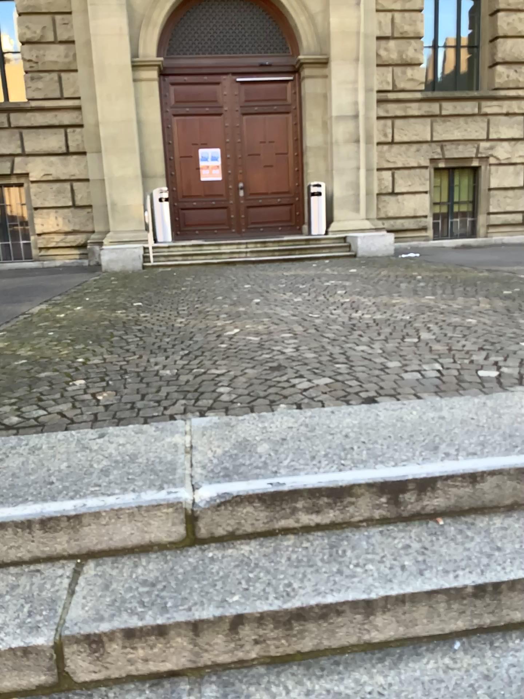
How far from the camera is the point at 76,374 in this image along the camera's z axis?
126 inches

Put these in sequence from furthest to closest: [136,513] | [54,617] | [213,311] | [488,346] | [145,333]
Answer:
[213,311] → [145,333] → [488,346] → [136,513] → [54,617]

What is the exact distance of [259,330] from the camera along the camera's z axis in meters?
4.09

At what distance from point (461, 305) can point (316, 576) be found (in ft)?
11.2

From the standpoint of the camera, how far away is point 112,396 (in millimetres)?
2742

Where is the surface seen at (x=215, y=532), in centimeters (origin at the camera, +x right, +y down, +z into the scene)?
(-14, 57, 172)

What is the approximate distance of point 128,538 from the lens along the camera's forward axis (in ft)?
5.51

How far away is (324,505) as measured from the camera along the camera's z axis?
176 cm

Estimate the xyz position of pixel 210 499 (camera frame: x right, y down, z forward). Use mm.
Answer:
(-153, 477, 1728)

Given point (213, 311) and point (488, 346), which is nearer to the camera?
point (488, 346)

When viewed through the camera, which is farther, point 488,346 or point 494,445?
point 488,346

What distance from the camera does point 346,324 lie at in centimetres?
411

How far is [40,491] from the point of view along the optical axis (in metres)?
1.79

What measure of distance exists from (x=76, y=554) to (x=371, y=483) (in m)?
0.90

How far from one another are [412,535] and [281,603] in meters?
0.48

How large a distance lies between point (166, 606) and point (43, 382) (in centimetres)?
192

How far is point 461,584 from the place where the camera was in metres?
1.48

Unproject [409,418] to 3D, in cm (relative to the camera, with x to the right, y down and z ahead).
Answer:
(59, 30, 227)

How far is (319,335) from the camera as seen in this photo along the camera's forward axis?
3834 mm

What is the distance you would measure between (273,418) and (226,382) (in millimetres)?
597

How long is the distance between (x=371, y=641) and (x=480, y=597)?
0.31 m

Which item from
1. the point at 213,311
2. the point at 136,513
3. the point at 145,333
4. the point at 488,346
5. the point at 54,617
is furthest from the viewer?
the point at 213,311

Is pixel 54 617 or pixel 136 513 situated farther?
pixel 136 513
